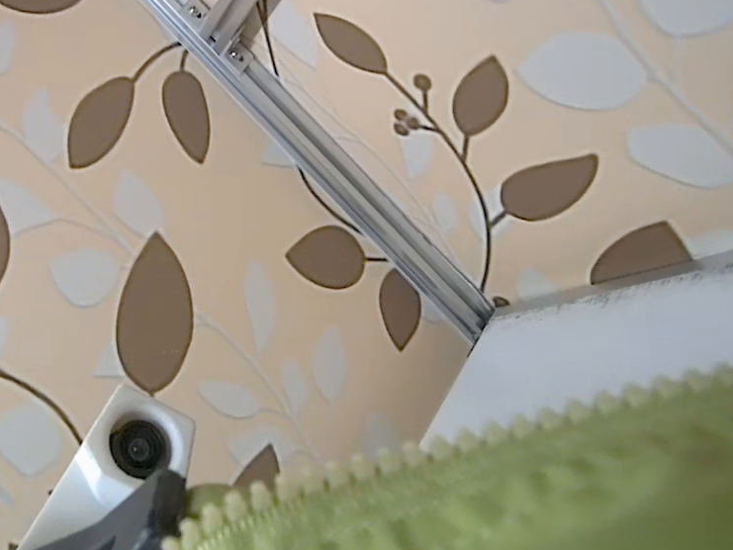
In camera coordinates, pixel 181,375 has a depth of 0.65 metres.
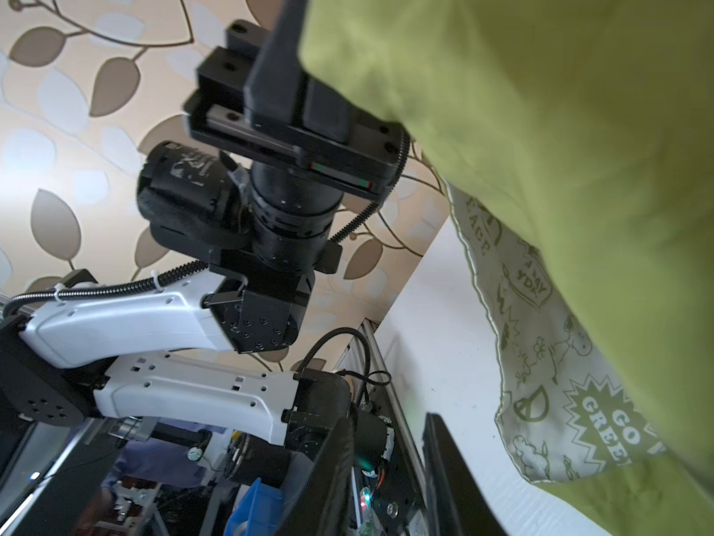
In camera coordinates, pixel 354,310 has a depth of 0.71 metres.
